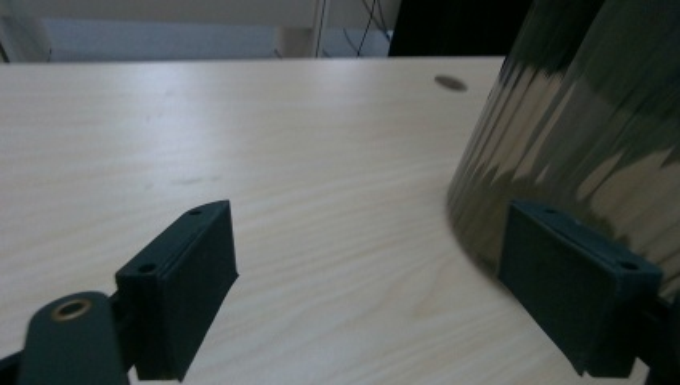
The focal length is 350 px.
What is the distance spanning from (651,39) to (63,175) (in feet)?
1.110

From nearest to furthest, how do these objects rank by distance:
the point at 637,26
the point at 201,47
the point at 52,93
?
the point at 637,26, the point at 52,93, the point at 201,47

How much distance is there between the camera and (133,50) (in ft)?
5.756

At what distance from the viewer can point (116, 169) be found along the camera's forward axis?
250 mm

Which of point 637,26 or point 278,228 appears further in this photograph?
point 278,228

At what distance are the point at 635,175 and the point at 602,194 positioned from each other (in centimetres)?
1.7

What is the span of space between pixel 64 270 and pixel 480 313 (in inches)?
9.64

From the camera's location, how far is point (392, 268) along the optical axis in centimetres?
23.3

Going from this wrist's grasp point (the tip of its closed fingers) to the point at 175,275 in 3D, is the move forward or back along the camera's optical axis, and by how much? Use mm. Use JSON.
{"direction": "back", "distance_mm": 45}

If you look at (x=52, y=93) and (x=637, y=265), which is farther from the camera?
(x=52, y=93)

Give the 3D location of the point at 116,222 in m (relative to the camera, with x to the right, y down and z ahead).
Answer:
(-0.141, 0.018, 0.217)

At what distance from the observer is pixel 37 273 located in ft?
0.608

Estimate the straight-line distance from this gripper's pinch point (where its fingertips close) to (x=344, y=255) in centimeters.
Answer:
12.5

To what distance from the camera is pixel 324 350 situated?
186 mm

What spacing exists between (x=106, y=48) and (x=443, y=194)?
6.584 feet

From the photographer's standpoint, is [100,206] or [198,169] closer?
[100,206]

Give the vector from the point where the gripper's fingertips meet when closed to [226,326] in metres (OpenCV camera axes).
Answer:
(-0.070, 0.064, 0.071)

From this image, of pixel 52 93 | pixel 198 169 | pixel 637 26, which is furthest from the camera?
pixel 52 93

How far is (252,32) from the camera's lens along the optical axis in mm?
2244

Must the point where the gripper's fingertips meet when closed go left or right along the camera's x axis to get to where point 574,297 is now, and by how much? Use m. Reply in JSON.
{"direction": "right", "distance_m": 0.040}

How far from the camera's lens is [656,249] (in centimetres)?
17.1

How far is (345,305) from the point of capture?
0.207 meters

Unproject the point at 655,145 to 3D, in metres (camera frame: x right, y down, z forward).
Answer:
(0.142, -0.021, 0.155)

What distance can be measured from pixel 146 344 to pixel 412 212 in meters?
0.231

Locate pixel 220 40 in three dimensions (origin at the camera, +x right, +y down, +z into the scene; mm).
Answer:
(-710, -903, 2060)

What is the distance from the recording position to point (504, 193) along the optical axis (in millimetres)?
220

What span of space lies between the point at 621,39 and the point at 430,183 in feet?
0.569
